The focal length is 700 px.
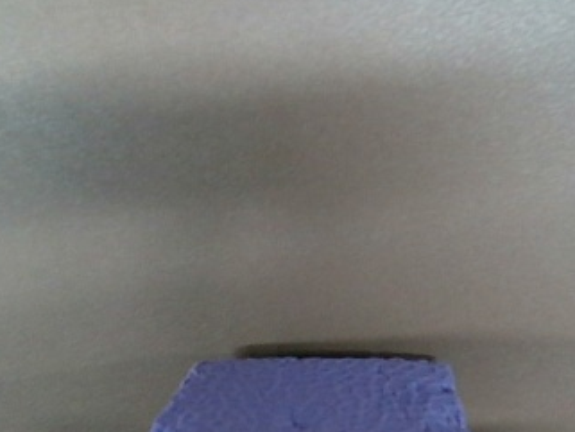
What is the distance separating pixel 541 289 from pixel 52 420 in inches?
4.88

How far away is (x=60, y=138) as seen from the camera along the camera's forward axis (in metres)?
0.16

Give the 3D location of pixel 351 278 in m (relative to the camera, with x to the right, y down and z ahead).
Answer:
(0.015, 0.014, 0.158)

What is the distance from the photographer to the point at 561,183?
0.479ft

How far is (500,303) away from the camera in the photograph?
0.15 metres

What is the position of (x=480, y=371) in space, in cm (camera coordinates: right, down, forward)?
(4.6, 3.7, 15.8)

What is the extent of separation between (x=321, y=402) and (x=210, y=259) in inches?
1.82

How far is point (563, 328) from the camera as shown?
0.501 ft

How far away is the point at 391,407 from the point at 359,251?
0.130 ft

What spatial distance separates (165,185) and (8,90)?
0.04 meters

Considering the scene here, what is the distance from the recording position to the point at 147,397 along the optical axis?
0.17 m

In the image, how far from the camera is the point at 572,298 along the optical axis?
15.1 centimetres

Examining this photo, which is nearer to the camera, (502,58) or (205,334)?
(502,58)

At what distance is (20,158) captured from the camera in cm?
16.4

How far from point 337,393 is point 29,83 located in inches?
3.72

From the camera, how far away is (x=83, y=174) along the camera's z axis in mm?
162

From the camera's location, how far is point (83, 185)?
0.534ft

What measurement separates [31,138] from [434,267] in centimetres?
9.5

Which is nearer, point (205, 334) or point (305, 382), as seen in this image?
point (305, 382)

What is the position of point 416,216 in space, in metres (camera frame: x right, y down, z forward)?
(0.029, 0.000, 0.153)
